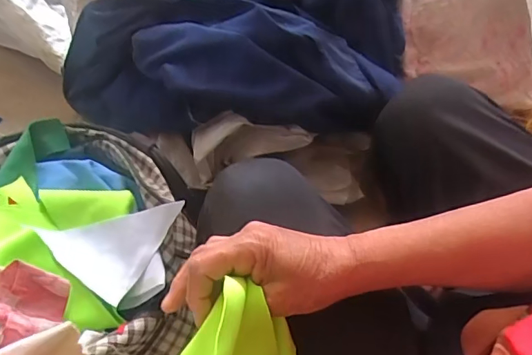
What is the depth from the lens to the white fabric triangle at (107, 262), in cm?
51.7
